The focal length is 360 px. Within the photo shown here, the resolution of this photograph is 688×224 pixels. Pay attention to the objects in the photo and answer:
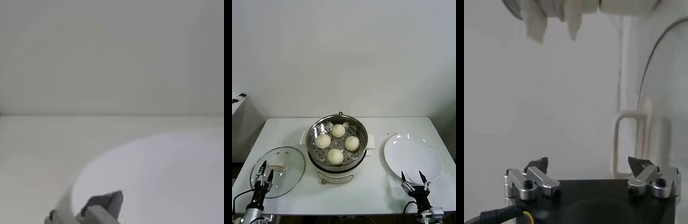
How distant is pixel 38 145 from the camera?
0.55 meters

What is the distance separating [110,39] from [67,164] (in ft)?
0.87

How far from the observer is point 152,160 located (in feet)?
1.39

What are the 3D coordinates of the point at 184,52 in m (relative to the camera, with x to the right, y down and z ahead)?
(0.131, -0.106, 0.629)

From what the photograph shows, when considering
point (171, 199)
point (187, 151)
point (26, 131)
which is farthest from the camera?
point (26, 131)

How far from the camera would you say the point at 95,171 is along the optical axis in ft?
1.25

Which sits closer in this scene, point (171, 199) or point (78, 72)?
point (171, 199)

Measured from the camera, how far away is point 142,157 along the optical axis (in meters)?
0.42

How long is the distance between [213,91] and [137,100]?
142mm

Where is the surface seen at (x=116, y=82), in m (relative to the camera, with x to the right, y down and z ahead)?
(0.012, -0.055, 0.663)

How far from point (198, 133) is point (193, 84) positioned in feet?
0.64

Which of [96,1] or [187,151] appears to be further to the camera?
[96,1]

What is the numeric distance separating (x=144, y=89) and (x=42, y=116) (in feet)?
0.64

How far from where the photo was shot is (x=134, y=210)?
0.34m

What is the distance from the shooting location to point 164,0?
60.9 centimetres

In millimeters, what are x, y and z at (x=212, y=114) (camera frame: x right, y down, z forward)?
(190, 5, 651)

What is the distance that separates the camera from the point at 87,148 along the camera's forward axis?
52.4cm

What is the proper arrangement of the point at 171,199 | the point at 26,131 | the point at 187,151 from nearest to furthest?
the point at 171,199
the point at 187,151
the point at 26,131

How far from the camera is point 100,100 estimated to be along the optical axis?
0.68 meters

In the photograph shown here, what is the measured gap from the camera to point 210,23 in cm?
60.7

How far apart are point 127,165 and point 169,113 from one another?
280 millimetres

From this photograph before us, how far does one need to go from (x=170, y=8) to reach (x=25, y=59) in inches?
10.83
